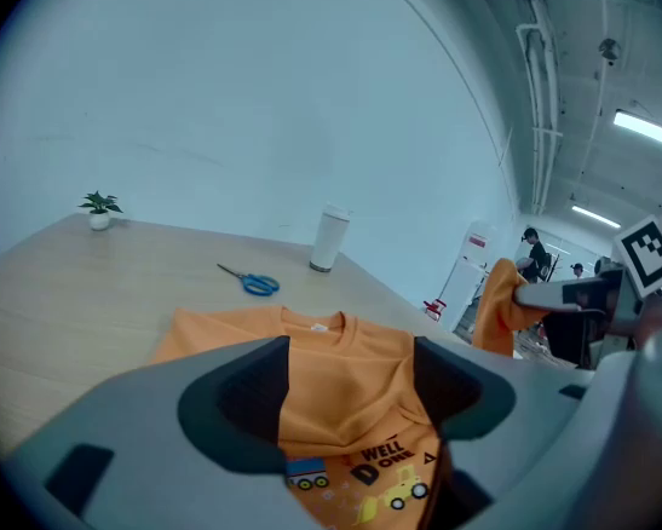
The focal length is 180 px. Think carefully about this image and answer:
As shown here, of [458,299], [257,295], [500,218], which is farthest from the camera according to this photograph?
[500,218]

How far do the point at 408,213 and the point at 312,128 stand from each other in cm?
71.4

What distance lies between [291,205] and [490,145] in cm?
207.3

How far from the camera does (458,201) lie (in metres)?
1.256

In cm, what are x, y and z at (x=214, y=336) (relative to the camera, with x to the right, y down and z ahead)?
(-14.1, 8.8, 20.0)

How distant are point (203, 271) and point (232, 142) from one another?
399 millimetres

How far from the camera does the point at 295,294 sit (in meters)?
0.389

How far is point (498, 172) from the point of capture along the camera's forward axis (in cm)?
151.2

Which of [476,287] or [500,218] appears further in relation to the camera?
[500,218]

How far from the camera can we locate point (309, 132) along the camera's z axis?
54.8 centimetres

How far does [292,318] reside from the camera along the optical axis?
293 mm

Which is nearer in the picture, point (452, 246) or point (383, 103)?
point (383, 103)

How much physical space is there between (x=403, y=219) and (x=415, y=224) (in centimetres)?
14.4

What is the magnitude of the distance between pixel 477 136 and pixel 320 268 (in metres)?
1.733

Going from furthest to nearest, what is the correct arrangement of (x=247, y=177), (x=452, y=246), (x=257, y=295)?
(x=452, y=246), (x=247, y=177), (x=257, y=295)

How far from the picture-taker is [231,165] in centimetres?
49.0

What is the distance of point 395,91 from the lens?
0.592m

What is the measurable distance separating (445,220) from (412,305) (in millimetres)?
1123

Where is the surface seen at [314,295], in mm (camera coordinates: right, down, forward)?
(-38, 69, 407)

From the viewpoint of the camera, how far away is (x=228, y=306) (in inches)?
11.23

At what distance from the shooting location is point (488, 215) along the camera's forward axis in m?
1.787

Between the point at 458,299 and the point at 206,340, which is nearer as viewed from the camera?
the point at 206,340

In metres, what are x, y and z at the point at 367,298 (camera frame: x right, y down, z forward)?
(0.094, 0.089, 0.472)
